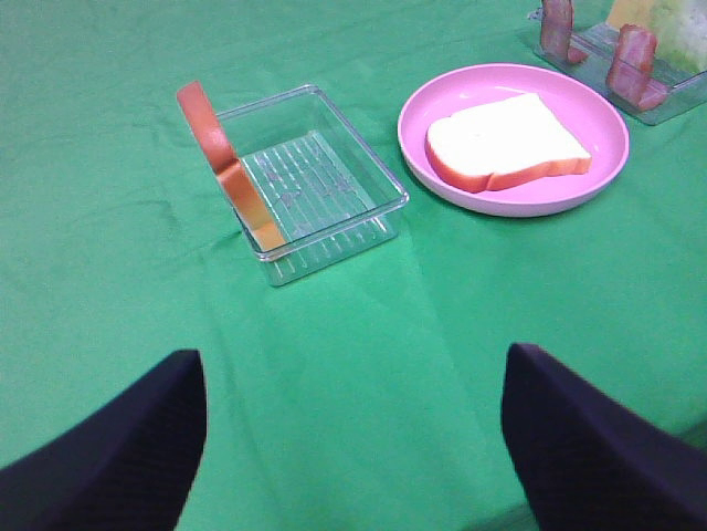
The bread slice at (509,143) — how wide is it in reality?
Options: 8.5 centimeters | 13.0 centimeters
13.0 centimeters
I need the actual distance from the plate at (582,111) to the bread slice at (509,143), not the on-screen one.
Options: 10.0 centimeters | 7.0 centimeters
10.0 centimeters
